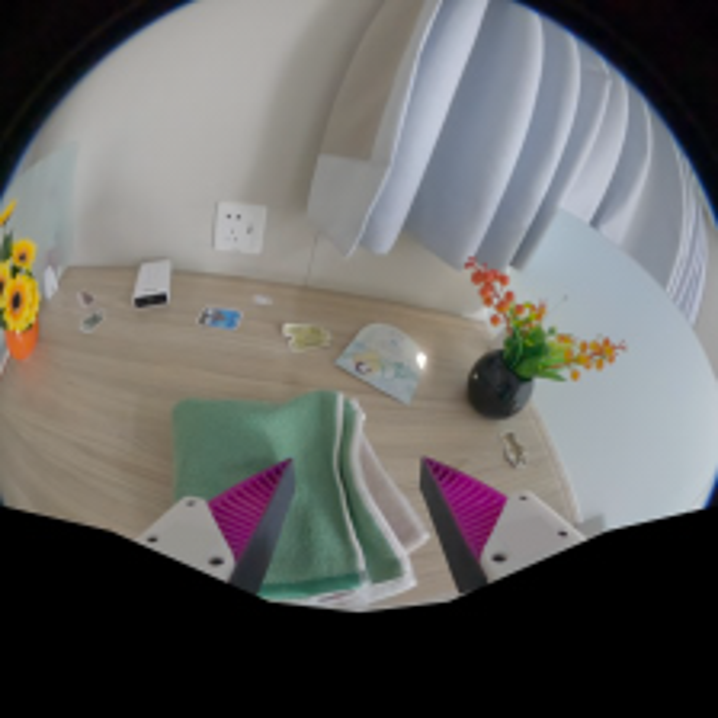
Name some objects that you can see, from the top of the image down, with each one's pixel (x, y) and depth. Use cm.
white wall socket: [238, 225]; 39.2 cm
white power bank: [152, 286]; 33.3 cm
sticker: [225, 318]; 37.3 cm
sticker: [302, 338]; 39.4 cm
artificial orange flower plant: [533, 350]; 32.5 cm
black flower vase: [495, 389]; 35.9 cm
sticker: [514, 453]; 35.3 cm

